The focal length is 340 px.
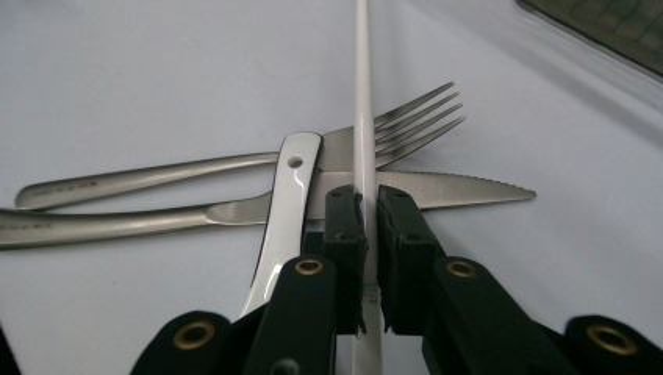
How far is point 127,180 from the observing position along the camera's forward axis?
150 millimetres

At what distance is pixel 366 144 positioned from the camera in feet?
0.376

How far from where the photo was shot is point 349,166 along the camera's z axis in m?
0.144

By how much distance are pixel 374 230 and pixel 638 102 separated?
0.140m

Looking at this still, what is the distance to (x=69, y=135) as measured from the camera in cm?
16.5

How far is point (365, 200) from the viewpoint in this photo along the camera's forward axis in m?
0.097

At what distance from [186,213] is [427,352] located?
106mm

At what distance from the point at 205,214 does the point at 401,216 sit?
87mm

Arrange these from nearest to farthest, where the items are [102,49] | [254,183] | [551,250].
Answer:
[551,250]
[254,183]
[102,49]

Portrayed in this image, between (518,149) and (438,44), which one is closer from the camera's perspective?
(518,149)

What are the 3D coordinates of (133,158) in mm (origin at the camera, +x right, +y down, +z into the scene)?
(-91, -13, 156)

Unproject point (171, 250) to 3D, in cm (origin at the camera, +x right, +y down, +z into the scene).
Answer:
(-6.4, 2.5, 13.6)

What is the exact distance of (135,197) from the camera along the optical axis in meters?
0.148

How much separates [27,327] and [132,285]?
0.132 ft

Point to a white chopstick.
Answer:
(363, 94)

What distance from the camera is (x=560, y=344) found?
5.5 cm

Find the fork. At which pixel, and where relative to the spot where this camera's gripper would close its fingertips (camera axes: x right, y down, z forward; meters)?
(407, 125), offset (0.025, -0.034, 0.038)

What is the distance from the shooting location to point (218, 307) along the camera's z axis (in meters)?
0.125

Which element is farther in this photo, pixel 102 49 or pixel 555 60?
pixel 102 49
